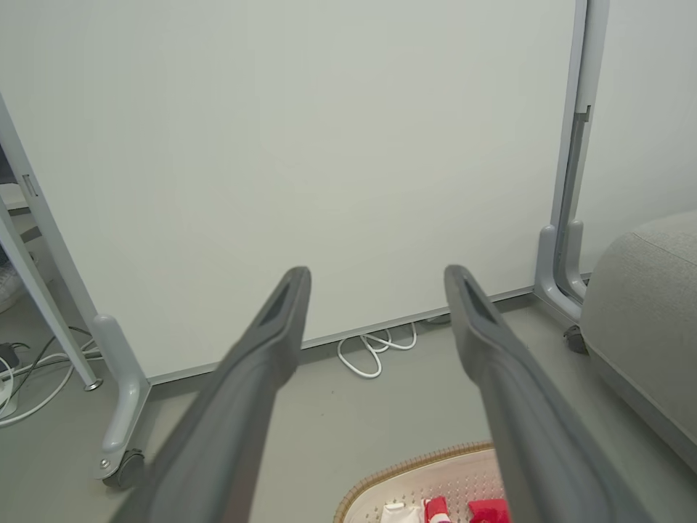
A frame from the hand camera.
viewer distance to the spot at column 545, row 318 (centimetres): 86.0
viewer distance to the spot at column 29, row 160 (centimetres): 57.2
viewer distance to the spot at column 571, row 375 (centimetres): 69.3
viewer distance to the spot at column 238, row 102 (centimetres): 58.3
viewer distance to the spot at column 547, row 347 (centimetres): 77.2
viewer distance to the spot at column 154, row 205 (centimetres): 63.2
